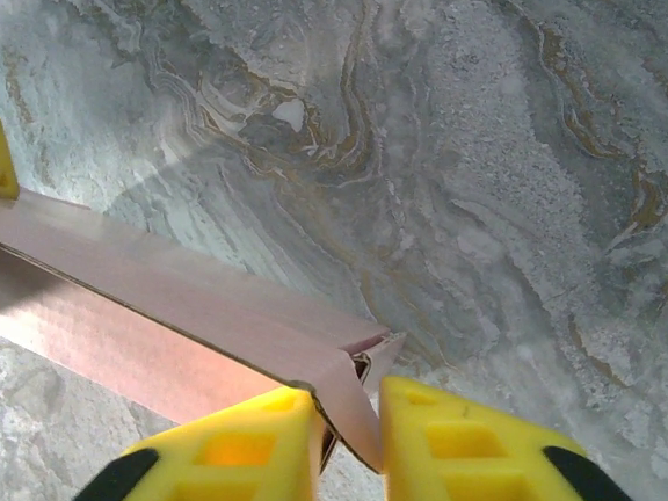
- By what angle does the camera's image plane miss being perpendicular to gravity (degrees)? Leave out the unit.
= 16
